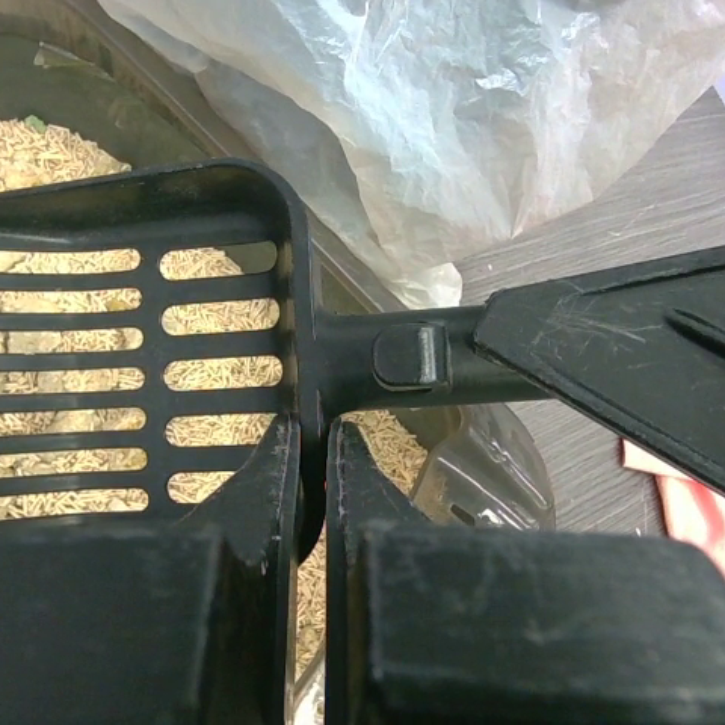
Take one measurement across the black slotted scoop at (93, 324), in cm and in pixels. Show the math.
Physical size ≈ 7.9 cm
Opposite edges: (86, 181), (102, 488)
Size in the image = √((102 − 86)² + (488 − 181)²) = 307 px
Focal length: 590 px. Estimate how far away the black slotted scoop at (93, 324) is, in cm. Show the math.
Distance = focal length × physical size ÷ size in the image = 590 × 7.9 ÷ 307 = 15.2 cm
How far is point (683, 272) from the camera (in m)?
0.107
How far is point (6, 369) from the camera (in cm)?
15.8
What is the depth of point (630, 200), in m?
0.468
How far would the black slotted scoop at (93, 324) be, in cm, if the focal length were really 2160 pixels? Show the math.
Distance = focal length × physical size ÷ size in the image = 2160 × 7.9 ÷ 307 = 55.6 cm
